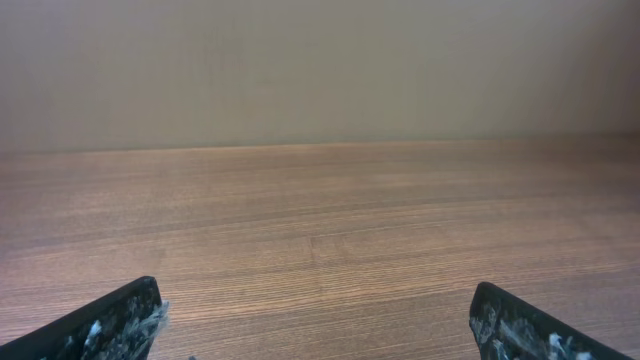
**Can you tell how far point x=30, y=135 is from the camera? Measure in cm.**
54.3 cm

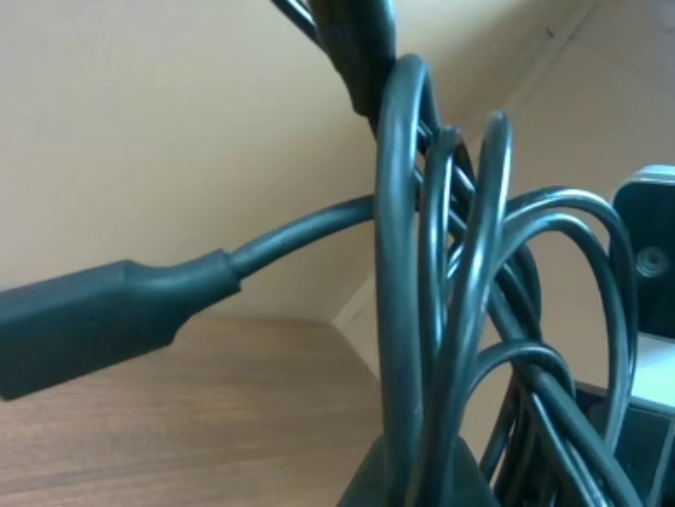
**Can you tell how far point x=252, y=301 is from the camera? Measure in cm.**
91.0 cm

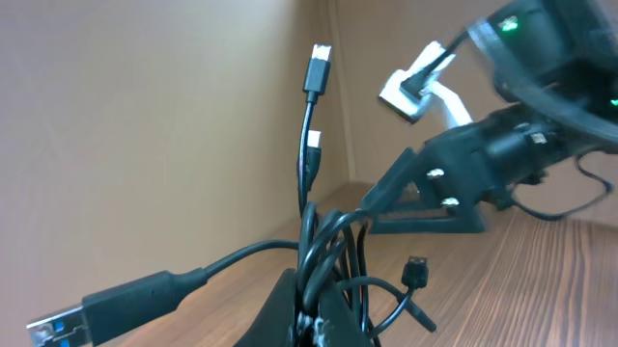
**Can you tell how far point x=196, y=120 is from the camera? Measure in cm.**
68.4 cm

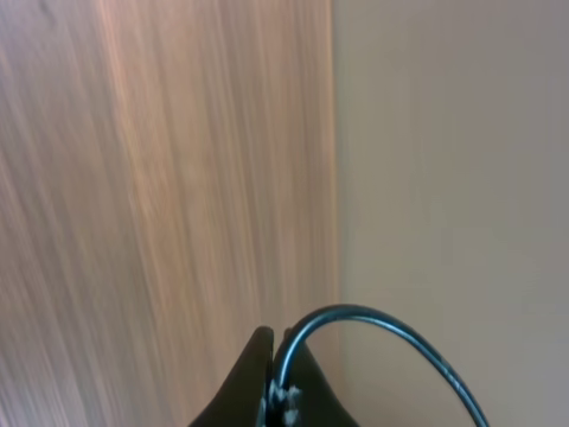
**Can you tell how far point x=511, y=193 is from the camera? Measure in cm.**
52.7 cm

